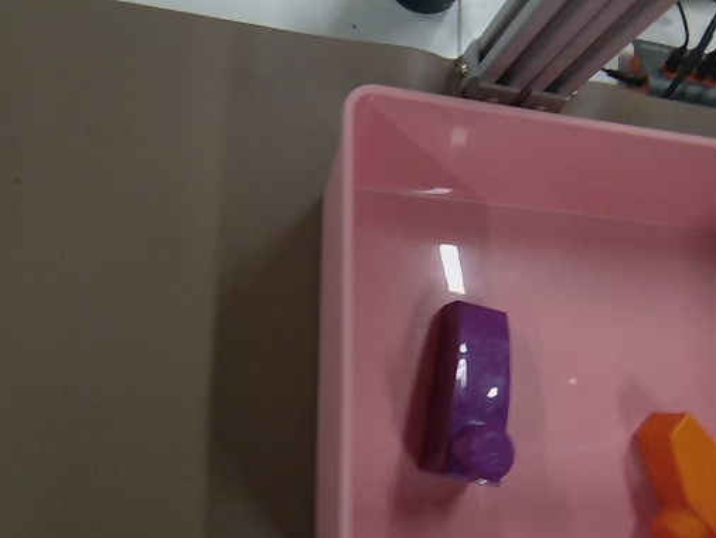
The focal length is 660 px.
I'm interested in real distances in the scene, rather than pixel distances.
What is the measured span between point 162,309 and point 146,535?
0.112m

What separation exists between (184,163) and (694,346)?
1.088 ft

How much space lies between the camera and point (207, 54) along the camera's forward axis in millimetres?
387

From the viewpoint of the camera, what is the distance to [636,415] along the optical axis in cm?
39.5

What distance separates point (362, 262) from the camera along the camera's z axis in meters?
0.377

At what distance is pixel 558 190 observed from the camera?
0.387 metres

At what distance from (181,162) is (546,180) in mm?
206

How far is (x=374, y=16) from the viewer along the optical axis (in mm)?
546

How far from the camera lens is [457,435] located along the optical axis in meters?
0.321

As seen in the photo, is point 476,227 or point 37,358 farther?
point 476,227

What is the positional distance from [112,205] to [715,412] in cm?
37.9

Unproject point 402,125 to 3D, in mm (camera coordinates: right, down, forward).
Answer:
(22, -69, 318)

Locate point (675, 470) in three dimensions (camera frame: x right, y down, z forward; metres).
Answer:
(0.176, 0.112, 0.362)

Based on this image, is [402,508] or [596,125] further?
[402,508]

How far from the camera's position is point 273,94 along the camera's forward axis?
39.0 centimetres

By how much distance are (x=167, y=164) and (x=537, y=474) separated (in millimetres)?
271

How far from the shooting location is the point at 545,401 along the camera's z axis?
1.259 feet

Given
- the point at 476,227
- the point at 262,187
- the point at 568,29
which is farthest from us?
the point at 476,227

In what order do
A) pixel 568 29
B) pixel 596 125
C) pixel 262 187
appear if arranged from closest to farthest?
pixel 596 125 → pixel 568 29 → pixel 262 187

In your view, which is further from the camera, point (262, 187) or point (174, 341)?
point (262, 187)

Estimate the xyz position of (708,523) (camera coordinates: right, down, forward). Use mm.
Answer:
(192, 139, 356)

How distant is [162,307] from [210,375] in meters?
0.044

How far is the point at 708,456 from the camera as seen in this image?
1.197ft
